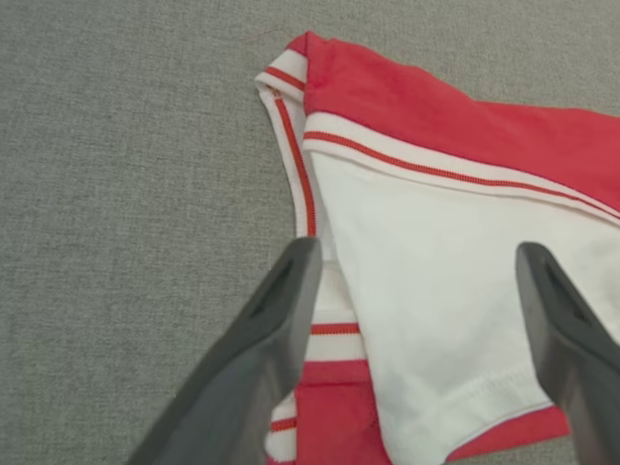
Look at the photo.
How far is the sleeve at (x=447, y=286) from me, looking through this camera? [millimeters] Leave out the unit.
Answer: 175
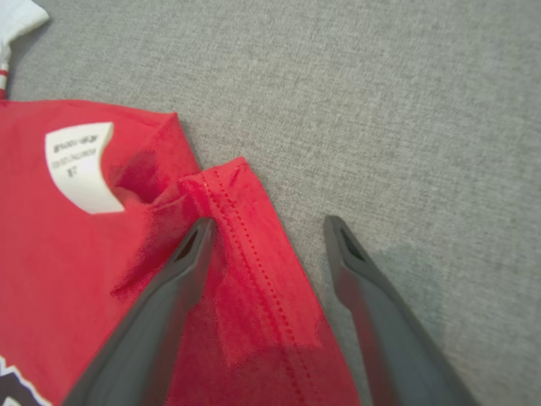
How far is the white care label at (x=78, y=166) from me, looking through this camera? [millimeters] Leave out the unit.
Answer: 82
